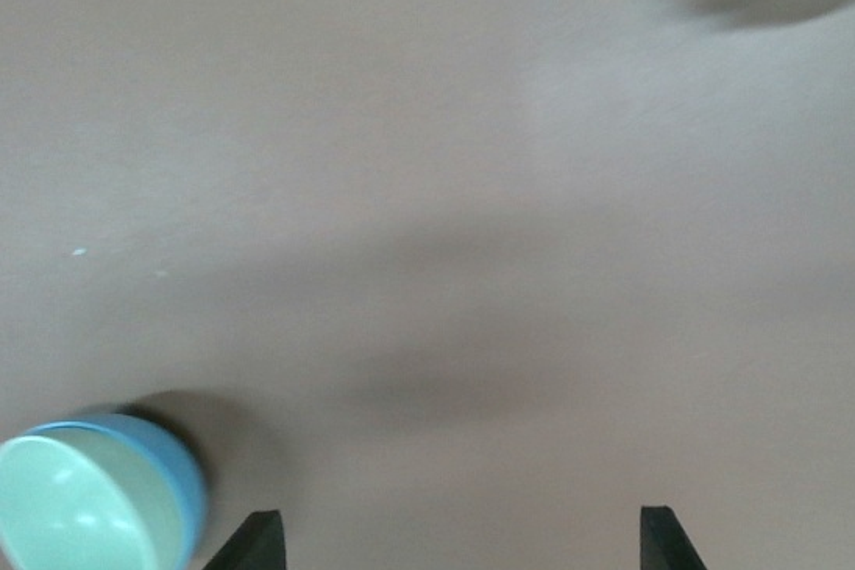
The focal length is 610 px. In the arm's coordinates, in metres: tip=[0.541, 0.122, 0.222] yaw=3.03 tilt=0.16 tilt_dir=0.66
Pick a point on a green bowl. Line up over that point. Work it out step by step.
Green bowl: at (91, 527)
Spot straight below the gripper: (524, 310)
Error right in the picture ≈ -0.306 m
Error up in the picture ≈ -0.155 m
Picture right, in the arm's axes = (cos(yaw), sin(yaw)) = (cos(3.03), sin(3.03)) = (-0.994, 0.111)
Picture up, in the arm's axes = (-sin(yaw), cos(yaw)) = (-0.111, -0.994)
Move = error right × picture right + error up × picture up = -0.306 × (-0.994, 0.111) + (-0.155) × (-0.111, -0.994) = (0.321, 0.120) m
Target = tip + move = (0.541, 0.122) + (0.321, 0.120) = (0.862, 0.242) m
Length of the move = √(0.321² + 0.120²) = 0.343 m
Already lined up (within 0.02 m)? 0.343 ≥ 0.02, so no
